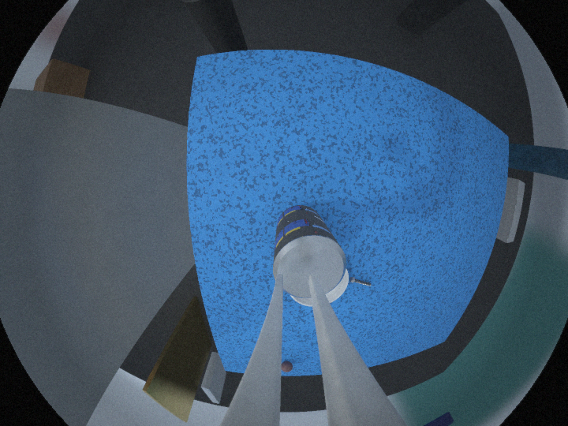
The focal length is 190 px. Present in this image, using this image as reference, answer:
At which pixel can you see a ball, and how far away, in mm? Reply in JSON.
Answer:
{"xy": [286, 366], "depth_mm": 341}

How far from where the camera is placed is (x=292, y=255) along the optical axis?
0.151m

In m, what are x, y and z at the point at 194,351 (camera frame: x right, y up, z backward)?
(-0.773, -1.195, -1.188)

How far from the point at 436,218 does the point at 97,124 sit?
801 millimetres

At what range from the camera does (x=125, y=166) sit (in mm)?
418

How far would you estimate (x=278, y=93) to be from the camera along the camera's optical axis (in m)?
0.224

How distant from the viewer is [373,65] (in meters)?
0.207

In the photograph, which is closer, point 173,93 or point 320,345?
point 320,345

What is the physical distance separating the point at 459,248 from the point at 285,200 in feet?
1.349

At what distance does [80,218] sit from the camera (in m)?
0.259

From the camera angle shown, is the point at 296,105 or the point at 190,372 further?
the point at 190,372

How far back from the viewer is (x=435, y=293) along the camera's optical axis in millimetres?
321

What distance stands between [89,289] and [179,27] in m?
1.839

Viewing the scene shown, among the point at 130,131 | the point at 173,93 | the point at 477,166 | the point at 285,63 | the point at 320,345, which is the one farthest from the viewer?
the point at 173,93

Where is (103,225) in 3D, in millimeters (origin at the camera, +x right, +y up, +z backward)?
(-490, -33, -344)

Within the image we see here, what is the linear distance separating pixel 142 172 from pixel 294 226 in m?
0.613

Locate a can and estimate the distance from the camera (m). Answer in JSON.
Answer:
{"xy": [306, 252], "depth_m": 0.150}

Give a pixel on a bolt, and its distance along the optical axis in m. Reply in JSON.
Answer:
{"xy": [360, 282], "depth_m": 0.293}

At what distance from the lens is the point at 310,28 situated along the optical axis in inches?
34.55

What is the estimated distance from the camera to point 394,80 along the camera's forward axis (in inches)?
8.35
